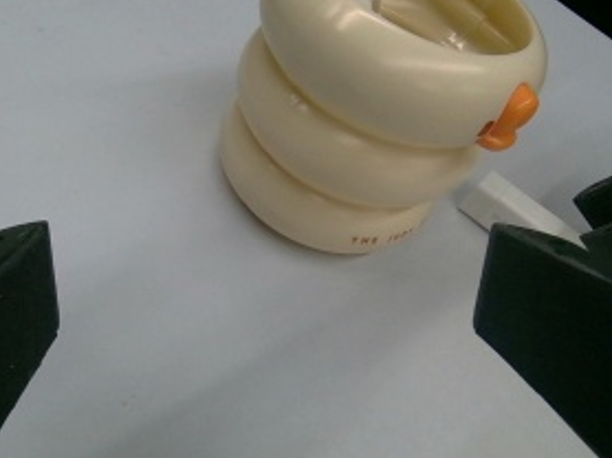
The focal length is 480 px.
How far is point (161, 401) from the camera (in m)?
0.159
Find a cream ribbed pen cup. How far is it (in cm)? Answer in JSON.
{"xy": [392, 62], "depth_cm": 13.8}
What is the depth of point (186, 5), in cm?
29.6
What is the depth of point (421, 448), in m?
0.173
